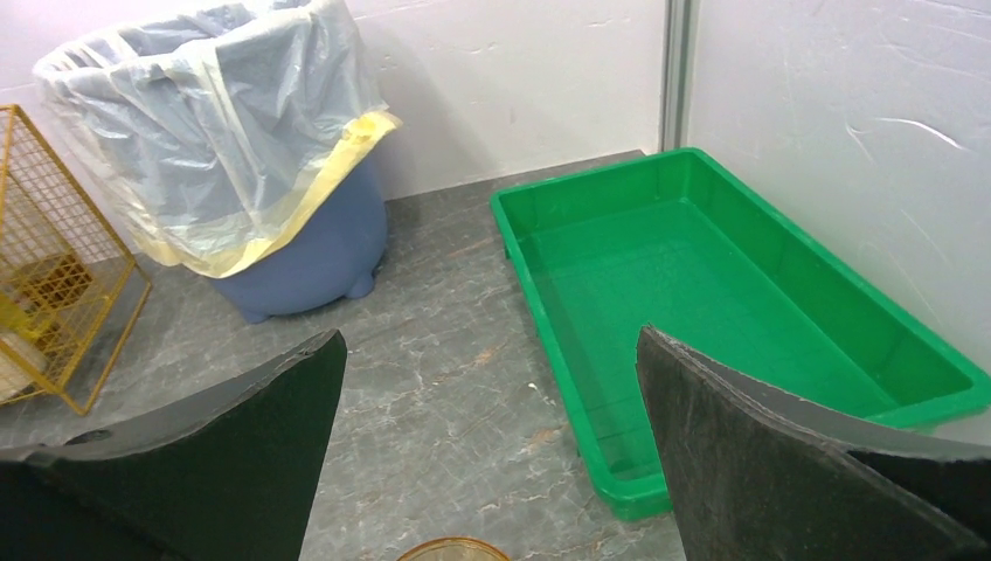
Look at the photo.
[request] Does the end effector need a leftward or rightward shift to align with the green tray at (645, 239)?
[reply] right
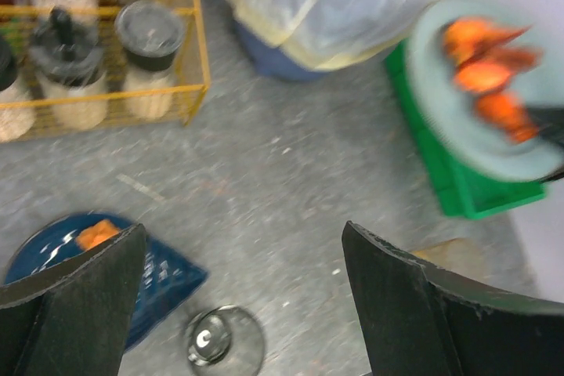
[request] Does the end effector need a leftward or rightward shift to align with the silver-lidded jar at (65, 46)?
[reply] left
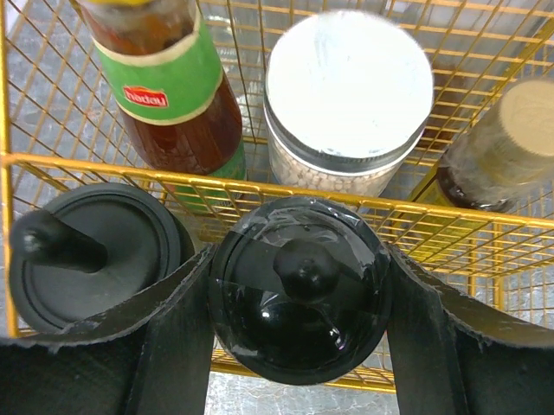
[request] Does the end effector need a leftward or rightward shift to align with the bottle at (161, 62)?
[reply] left
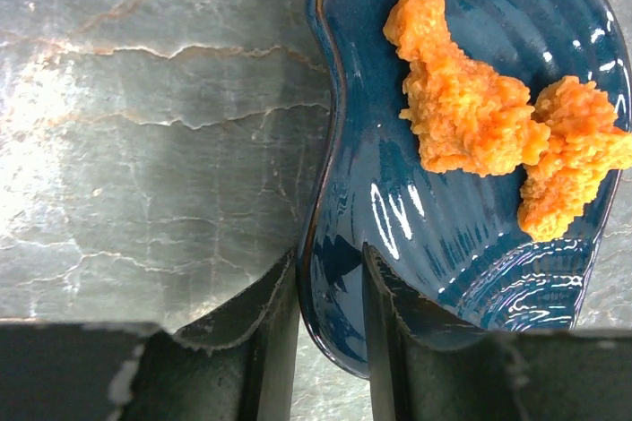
[request] Does the end effector need a leftward or rightward shift to align with the blue shell-shaped dish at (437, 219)?
[reply] right
